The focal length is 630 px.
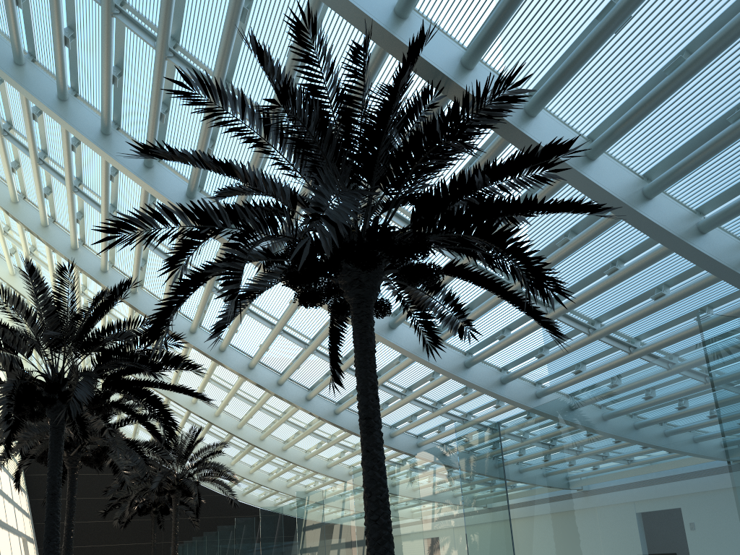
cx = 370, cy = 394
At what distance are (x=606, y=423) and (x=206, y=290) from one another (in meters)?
12.2

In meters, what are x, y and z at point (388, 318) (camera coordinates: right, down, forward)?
(0.39, -1.62, 13.39)

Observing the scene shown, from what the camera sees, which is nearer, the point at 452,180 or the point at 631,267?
the point at 452,180

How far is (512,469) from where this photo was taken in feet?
20.1

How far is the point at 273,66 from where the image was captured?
6.15 m

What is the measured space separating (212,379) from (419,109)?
1508 centimetres

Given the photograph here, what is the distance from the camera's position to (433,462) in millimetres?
7621

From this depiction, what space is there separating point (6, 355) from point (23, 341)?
440 millimetres

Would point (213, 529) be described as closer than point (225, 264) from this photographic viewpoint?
No

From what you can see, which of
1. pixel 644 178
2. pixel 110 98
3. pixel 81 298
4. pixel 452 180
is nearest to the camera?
pixel 452 180

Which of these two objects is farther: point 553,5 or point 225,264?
point 553,5

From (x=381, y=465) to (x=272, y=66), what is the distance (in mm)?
4049

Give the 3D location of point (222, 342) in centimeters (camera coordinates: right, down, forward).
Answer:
(-411, -145, 1759)

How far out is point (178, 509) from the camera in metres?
23.5

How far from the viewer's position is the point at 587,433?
5.19 metres

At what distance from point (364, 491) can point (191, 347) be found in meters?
14.4

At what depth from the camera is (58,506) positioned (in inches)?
405

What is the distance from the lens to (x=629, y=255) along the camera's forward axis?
978 cm

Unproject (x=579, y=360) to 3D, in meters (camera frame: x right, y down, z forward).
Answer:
(4.36, -0.70, 13.13)

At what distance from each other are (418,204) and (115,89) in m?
7.57

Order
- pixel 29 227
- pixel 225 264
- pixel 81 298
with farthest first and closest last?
pixel 81 298 > pixel 29 227 > pixel 225 264

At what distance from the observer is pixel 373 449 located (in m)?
6.33

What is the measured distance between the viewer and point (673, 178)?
780 cm
